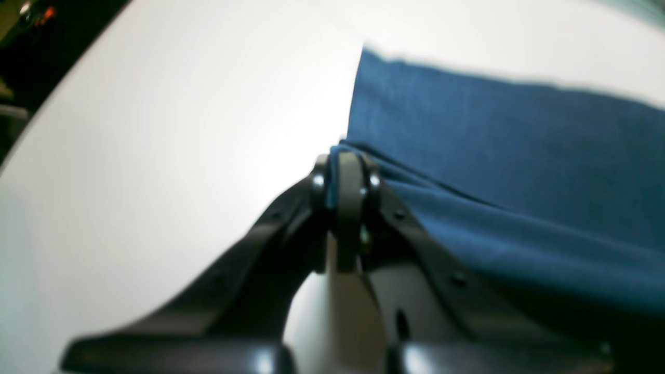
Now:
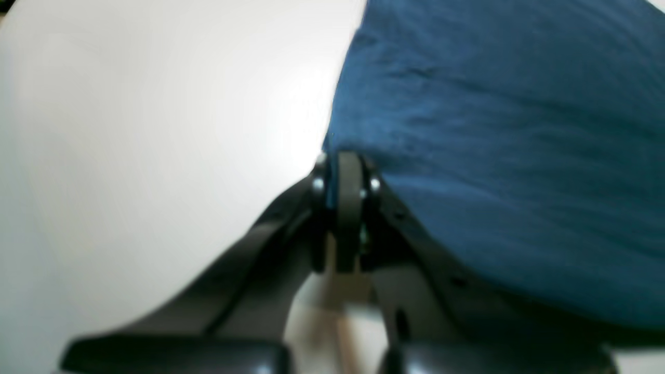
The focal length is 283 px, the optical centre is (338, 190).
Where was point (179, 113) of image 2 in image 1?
[181, 259]
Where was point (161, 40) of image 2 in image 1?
[169, 186]
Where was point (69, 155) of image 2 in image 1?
[72, 306]
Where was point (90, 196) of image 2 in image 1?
hidden
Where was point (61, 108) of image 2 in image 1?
[70, 256]
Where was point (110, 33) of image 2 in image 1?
[124, 181]
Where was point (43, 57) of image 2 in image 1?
[60, 205]
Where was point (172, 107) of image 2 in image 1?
[174, 252]
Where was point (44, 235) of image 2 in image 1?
out of view
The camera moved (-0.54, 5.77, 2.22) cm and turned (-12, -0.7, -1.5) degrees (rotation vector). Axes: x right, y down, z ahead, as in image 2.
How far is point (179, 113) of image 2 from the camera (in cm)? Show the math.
Same point in image 1: (181, 259)
Lens distortion: small
Corrected for the turn = (181, 259) rotated by (12, 0.7, 1.5) degrees = (189, 194)
Disparity in y = 194 - 113 = 81 px
Pixels from centre = 194 - 190 = 4 px
Depth = (focal length * move down - pixels from centre * move ahead) / disparity = (283 * 5.77 - 4 * 2.22) / 81 = (1632.91 - 8.88) / 81 = 1624.03 / 81 = 20.0 cm
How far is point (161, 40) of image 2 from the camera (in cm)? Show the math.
Same point in image 1: (169, 186)
Lens distortion: small
Corrected for the turn = (169, 186) rotated by (12, 0.7, 1.5) degrees = (170, 121)
Disparity in y = 121 - 40 = 81 px
Pixels from centre = 121 - 190 = -69 px
Depth = (focal length * move down - pixels from centre * move ahead) / disparity = (283 * 5.77 - (-69) * 2.22) / 81 = (1632.91 - (-153.18)) / 81 = 1786.09 / 81 = 22.1 cm
